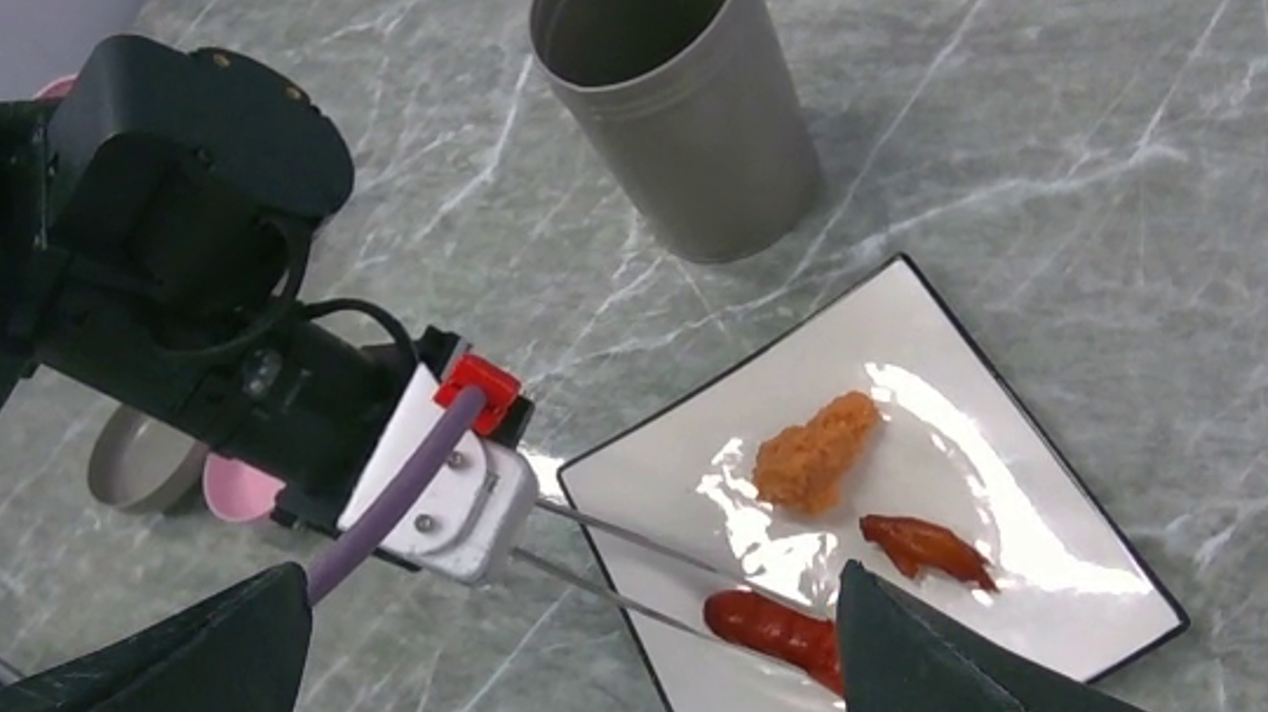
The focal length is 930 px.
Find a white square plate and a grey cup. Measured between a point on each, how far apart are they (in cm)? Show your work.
White square plate: pixel (961, 459), depth ~ 42.9 cm
Grey cup: pixel (653, 31), depth ~ 47.5 cm
Offset in the image plane ~ 26.2 cm
Depth offset = 47.5 - 42.9 = 4.6 cm
Total distance = sqrt(offset in the image plane**2 + depth offset**2) = sqrt(26.2**2 + 4.6**2) = 26.6 cm
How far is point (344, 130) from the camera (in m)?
0.690
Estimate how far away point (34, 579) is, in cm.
69.0
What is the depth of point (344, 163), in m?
0.272
